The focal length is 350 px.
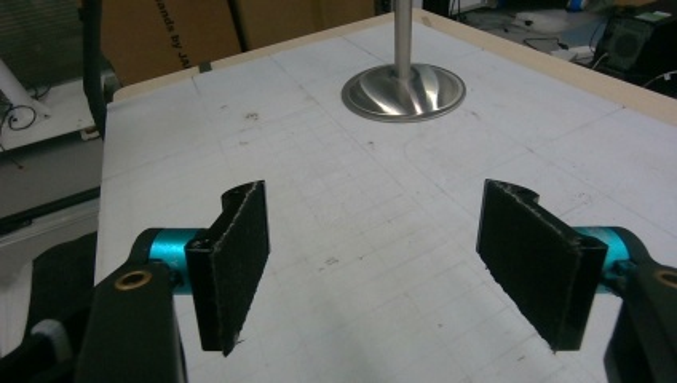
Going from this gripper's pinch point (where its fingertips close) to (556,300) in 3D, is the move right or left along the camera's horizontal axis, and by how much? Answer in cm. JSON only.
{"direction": "right", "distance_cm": 3.6}

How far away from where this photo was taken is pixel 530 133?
334 mm

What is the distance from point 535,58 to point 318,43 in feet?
1.07

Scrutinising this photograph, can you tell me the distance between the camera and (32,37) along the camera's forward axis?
1.95 metres

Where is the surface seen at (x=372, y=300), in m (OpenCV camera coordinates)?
(0.022, 0.070, 0.222)

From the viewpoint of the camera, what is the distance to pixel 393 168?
0.32m

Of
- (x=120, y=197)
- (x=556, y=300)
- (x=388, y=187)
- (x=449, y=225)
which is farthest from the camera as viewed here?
(x=120, y=197)

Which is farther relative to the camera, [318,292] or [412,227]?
[412,227]

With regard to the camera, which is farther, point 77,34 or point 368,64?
point 77,34

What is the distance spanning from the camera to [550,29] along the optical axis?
232.9 centimetres

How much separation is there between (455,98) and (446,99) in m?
0.01

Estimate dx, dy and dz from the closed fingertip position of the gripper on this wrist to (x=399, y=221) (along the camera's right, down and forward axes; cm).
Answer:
(3.9, 1.7, 15.7)

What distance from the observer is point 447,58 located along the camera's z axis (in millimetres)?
480

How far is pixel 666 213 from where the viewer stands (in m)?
0.25

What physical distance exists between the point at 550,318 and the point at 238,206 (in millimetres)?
73

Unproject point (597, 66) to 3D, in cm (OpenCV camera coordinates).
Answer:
(112.9, -54.3, 149.6)

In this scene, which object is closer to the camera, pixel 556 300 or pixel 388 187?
pixel 556 300

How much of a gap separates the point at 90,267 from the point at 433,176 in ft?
1.20

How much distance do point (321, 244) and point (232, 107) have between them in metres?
0.26

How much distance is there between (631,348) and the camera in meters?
0.06

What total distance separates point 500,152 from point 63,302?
439mm

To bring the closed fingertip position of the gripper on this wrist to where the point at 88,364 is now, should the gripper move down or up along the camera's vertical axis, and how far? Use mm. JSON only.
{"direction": "down", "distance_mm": 16}

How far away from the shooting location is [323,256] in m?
0.25

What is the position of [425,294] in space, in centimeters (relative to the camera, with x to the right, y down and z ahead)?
(5.6, 6.6, 22.1)

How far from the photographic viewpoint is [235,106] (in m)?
0.44

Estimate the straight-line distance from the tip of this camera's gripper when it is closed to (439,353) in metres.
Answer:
0.13

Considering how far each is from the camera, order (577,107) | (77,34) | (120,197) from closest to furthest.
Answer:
(120,197) < (577,107) < (77,34)
